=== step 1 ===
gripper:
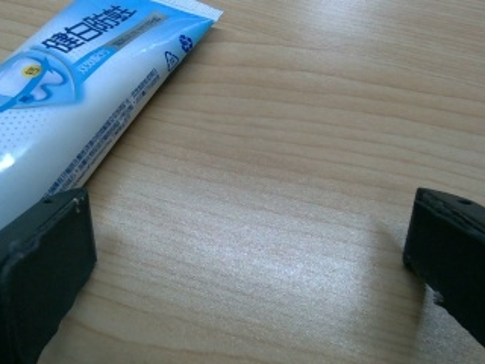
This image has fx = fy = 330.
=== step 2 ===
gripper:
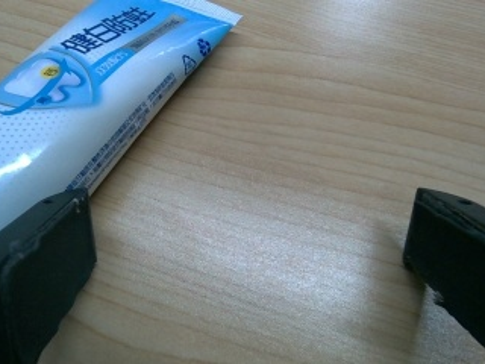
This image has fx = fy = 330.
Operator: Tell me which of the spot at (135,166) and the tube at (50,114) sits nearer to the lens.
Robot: The tube at (50,114).
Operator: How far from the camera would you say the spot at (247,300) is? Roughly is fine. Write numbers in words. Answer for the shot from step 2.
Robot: Nine centimetres.
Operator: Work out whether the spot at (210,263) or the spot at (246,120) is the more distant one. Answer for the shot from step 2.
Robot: The spot at (246,120).
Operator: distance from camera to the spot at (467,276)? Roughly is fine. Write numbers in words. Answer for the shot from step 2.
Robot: Seven centimetres.
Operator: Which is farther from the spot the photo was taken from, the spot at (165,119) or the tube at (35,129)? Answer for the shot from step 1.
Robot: The spot at (165,119).
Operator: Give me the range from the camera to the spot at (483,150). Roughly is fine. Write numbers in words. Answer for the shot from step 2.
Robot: Twelve centimetres.
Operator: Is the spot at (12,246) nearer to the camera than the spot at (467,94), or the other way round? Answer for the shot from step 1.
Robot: The spot at (12,246).
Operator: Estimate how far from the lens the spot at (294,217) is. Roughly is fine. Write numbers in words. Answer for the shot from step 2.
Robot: Eleven centimetres.
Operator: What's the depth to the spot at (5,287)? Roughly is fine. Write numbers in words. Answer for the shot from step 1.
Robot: Five centimetres.
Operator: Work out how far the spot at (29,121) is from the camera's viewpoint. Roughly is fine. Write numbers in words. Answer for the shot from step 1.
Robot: Eight centimetres.
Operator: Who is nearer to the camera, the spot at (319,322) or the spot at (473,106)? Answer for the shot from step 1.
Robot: The spot at (319,322).
